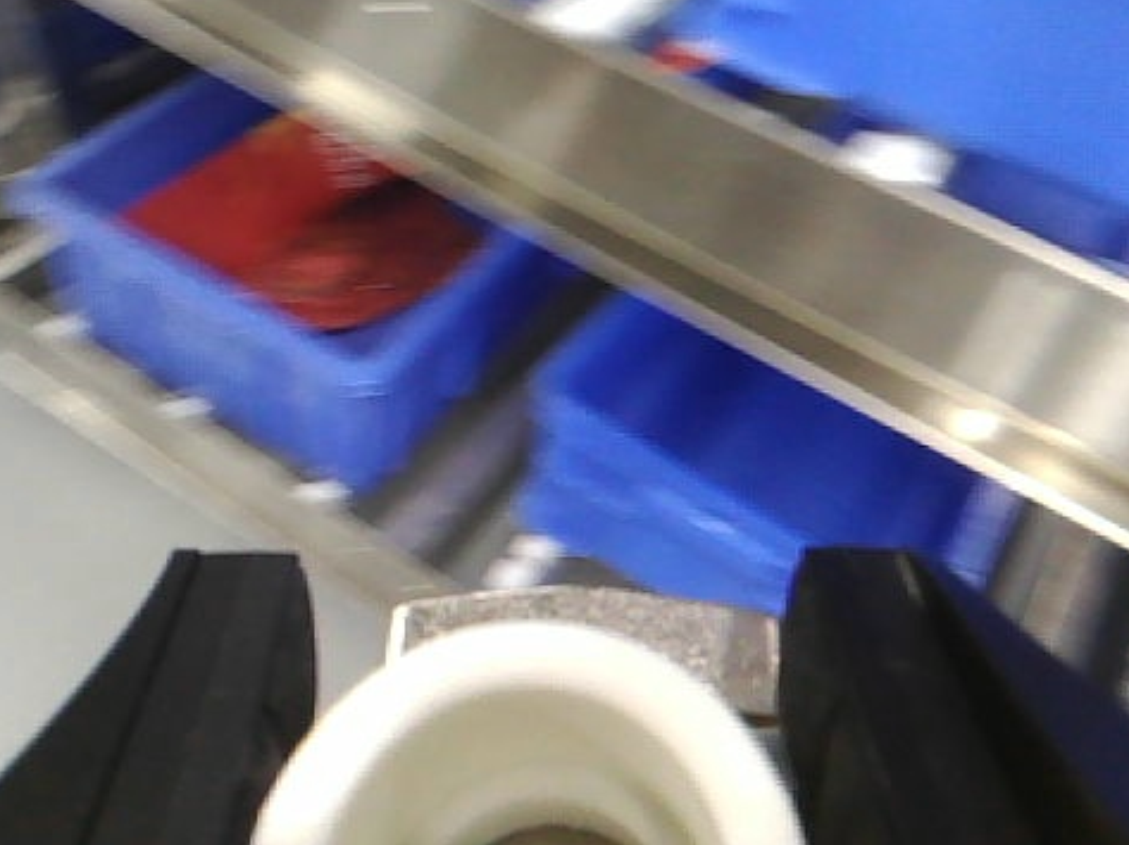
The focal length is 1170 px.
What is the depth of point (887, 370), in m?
0.454
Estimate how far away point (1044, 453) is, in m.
0.437
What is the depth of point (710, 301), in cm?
48.0
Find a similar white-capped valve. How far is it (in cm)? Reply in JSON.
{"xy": [537, 767], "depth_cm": 10.6}
